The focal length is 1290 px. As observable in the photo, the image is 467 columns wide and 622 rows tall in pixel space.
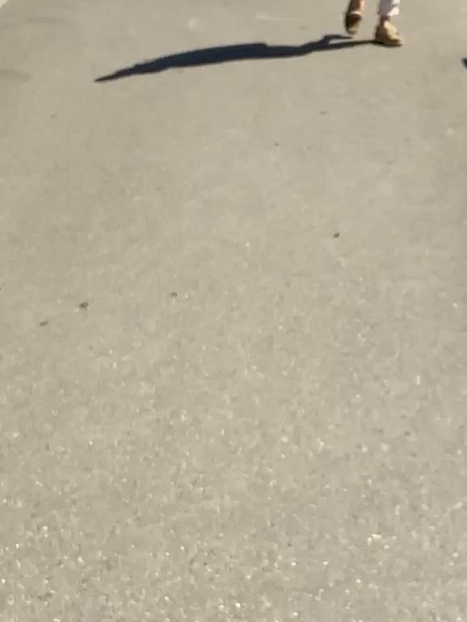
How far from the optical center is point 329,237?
397cm

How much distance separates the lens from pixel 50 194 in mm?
4619

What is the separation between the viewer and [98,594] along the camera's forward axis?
238cm

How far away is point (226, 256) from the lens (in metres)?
3.92

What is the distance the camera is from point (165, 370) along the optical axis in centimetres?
323

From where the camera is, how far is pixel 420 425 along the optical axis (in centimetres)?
284

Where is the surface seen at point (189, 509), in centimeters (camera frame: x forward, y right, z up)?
(263, -9, -40)

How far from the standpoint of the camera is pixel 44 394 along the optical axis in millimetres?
3176

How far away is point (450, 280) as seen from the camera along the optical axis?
3582 millimetres

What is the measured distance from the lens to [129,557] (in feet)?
8.15
